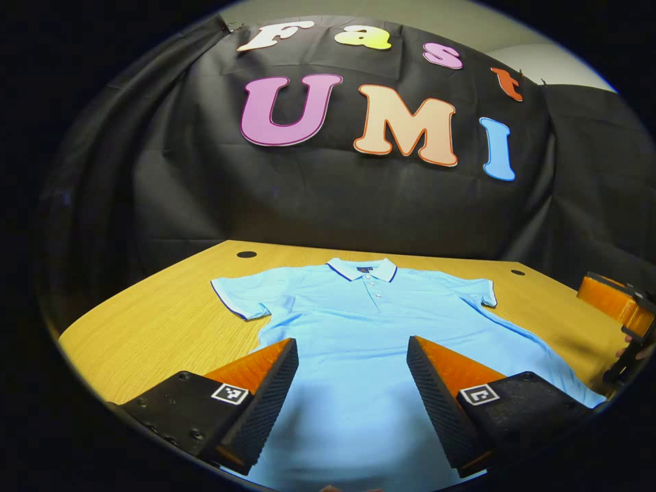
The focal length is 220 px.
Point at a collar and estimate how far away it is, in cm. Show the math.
Pixel: (385, 270)
Edge pixels: (333, 269), (396, 270)
Apparent span = sqrt((396 - 333)^2 + (270 - 269)^2) = 63 px
True span ≈ 14.9 cm
Depth = focal length * true span / apparent span = 220 * 14.9 / 63 = 52.0 cm
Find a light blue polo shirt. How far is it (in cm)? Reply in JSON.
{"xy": [357, 385], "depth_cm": 16.7}
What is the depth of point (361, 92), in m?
0.50
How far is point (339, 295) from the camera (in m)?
0.36
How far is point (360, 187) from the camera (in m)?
0.60
